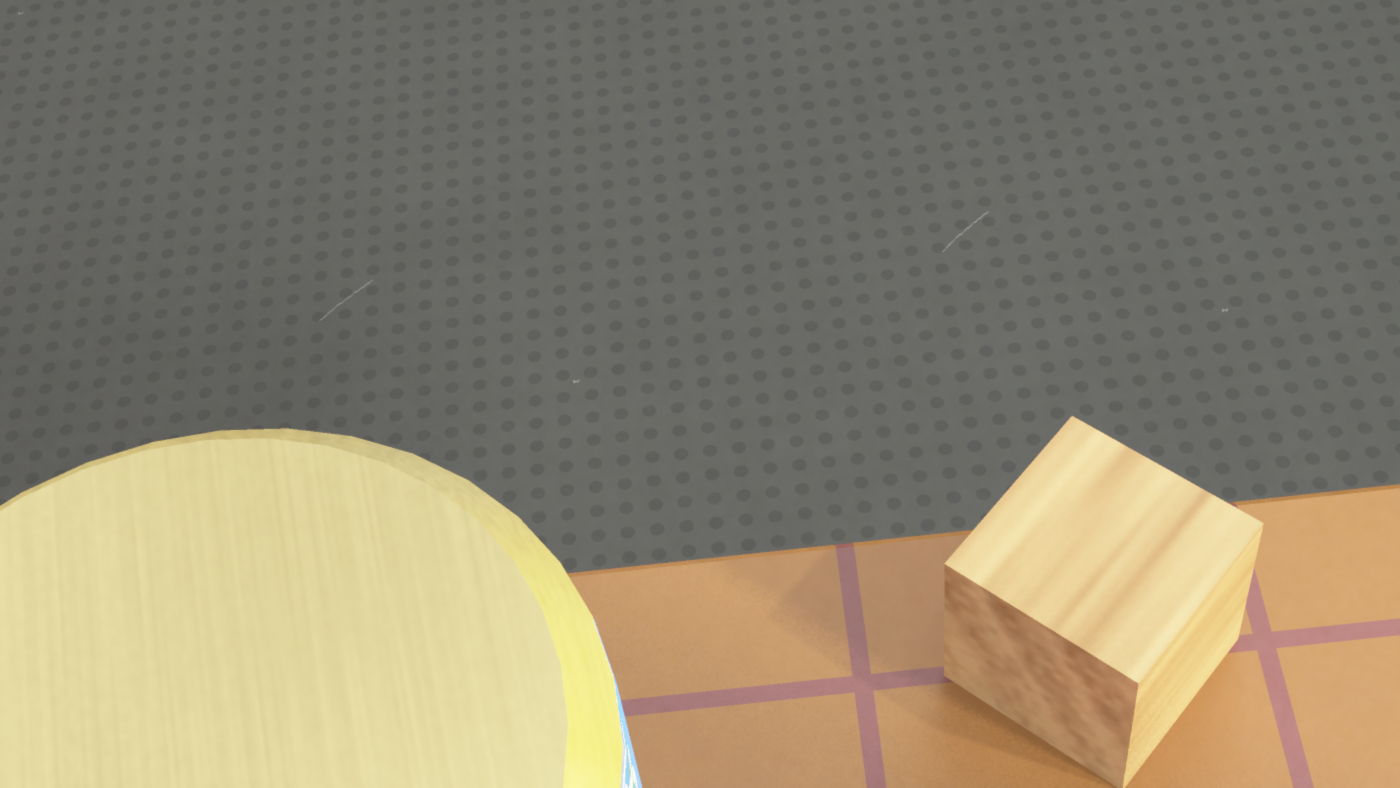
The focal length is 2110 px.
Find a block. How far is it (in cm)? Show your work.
Pixel: (1097, 599)
Edges: (1014, 720), (1174, 473)
Span in pixels = √((1174 - 1014)² + (720 - 473)²) = 294 px
Real span ≈ 4.1 cm
Distance from the camera = focal length · real span / span in pixels = 2110 · 4.1 / 294 = 29.4 cm
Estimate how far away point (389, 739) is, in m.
0.17
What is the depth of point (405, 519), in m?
0.19
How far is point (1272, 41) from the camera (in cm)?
125.8
